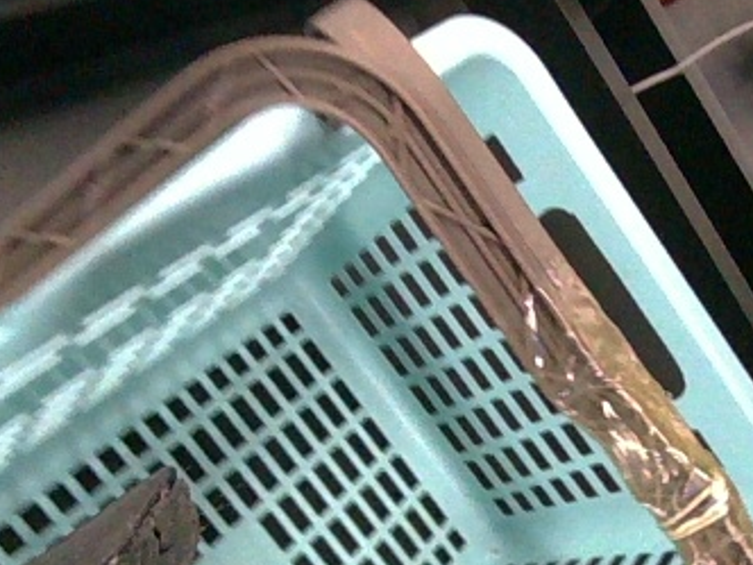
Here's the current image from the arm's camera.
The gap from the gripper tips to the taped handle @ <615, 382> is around 8.1 centimetres.
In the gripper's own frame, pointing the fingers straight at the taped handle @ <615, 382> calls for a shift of 2.0 centimetres to the right and 2.7 centimetres down.
